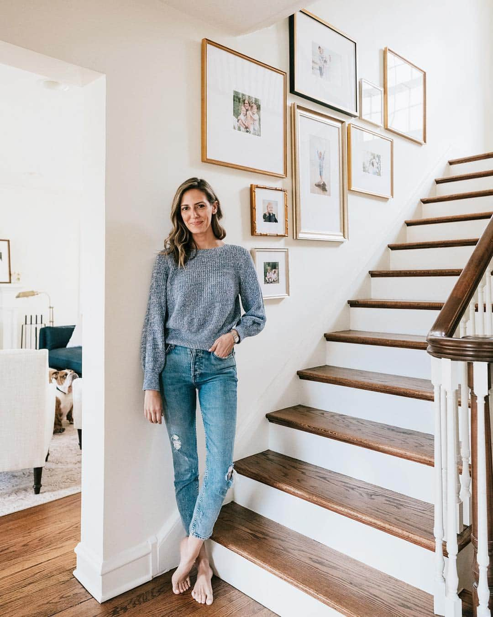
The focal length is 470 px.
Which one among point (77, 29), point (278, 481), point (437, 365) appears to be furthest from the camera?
point (278, 481)

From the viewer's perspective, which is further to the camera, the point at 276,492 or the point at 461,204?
the point at 461,204

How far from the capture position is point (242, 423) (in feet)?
7.74

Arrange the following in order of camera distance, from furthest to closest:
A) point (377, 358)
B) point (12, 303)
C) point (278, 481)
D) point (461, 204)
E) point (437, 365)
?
point (12, 303)
point (461, 204)
point (377, 358)
point (278, 481)
point (437, 365)

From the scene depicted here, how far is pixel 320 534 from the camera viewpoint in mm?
1932

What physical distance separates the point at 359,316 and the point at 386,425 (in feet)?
2.91

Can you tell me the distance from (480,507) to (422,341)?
3.83ft

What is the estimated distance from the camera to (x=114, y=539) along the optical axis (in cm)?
191

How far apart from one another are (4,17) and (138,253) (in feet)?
2.97

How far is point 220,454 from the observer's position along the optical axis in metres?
1.87

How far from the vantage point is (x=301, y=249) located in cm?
262

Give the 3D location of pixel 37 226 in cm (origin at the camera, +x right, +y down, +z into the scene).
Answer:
(-286, -113, 651)

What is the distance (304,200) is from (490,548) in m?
1.84

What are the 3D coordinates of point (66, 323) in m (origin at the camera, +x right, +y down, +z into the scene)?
(-2.60, 0.22, 6.87)

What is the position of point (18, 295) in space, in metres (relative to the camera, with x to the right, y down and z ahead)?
(-3.04, -0.17, 6.32)

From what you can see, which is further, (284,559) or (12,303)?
(12,303)

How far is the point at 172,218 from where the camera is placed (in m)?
1.94

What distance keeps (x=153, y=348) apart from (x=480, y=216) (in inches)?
90.7

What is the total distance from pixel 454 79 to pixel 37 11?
11.5ft

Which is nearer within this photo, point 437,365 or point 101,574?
point 437,365

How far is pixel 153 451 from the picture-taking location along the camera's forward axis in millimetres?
2037

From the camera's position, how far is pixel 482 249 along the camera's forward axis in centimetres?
158

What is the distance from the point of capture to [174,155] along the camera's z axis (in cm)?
205
